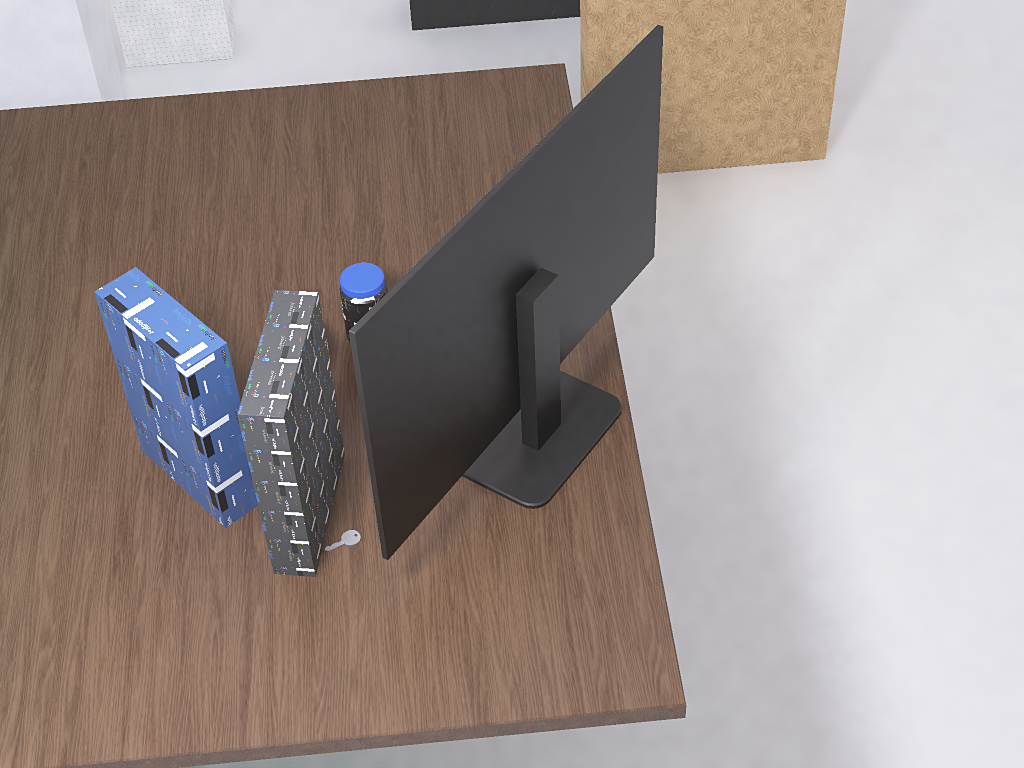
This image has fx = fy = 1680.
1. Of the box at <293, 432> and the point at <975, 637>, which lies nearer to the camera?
the box at <293, 432>
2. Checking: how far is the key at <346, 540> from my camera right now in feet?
6.9 ft
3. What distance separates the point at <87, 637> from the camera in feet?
6.6 ft
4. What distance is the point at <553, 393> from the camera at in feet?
7.0 ft
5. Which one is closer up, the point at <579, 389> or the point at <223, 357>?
the point at <223, 357>
